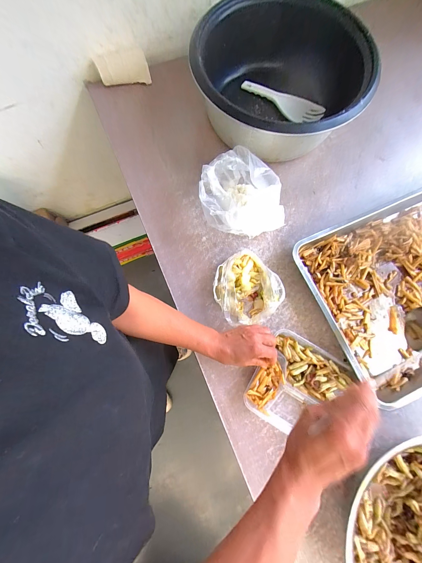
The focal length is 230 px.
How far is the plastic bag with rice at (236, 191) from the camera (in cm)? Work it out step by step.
Opposite edges: (240, 146), (240, 235)
Actual size ≈ 21.0 cm
Size in the image = 235 - 146 = 89 px
Depth = focal length × actual size / size in the image = 230 × 21.0 / 89 = 54.3 cm
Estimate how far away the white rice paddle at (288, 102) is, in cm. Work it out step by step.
Opposite edges: (241, 88), (324, 115)
Actual size ≈ 25.0 cm
Size in the image = √((324 - 241)² + (115 - 88)²) = 87 px
Depth = focal length × actual size / size in the image = 230 × 25.0 / 87 = 66.1 cm
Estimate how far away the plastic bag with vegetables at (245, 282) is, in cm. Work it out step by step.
Opposite edges: (224, 261), (269, 318)
Actual size ≈ 16.1 cm
Size in the image = √((269 - 224)² + (318 - 261)²) = 73 px
Depth = focal length × actual size / size in the image = 230 × 16.1 / 73 = 50.7 cm
